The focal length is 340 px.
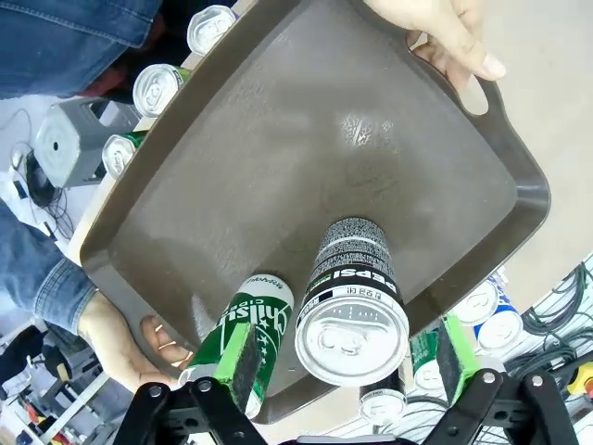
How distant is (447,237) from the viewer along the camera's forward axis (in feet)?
0.900

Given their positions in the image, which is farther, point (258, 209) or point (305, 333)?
point (258, 209)

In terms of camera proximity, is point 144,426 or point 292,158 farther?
point 292,158

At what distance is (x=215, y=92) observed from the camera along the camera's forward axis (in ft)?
0.873

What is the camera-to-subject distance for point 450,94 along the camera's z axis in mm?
230

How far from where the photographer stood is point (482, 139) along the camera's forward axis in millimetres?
242

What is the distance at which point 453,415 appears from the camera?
7.6cm

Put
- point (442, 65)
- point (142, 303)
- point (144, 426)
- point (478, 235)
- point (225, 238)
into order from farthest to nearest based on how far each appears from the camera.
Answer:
point (142, 303) > point (225, 238) > point (478, 235) > point (442, 65) > point (144, 426)

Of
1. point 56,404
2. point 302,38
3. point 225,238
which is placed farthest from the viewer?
point 56,404

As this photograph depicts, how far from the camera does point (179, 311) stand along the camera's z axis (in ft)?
1.148

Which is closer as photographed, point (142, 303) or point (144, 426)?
point (144, 426)

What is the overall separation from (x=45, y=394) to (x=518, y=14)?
10.315 ft

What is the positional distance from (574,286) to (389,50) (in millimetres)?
620

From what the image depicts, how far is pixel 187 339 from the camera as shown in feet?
1.174

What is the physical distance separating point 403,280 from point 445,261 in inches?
1.66

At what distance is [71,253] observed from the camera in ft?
1.825

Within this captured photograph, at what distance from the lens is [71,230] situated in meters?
1.683

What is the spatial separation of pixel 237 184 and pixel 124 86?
41.2cm

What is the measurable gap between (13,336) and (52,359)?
0.286 metres

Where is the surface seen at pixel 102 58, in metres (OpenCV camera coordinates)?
(-0.287, -0.249, 0.399)

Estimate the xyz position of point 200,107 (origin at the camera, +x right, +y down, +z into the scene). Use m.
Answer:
(-0.081, -0.102, 0.269)

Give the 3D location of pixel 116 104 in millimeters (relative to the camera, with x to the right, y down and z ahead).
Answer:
(-750, -510, 1207)

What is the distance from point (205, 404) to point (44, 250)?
0.321 metres
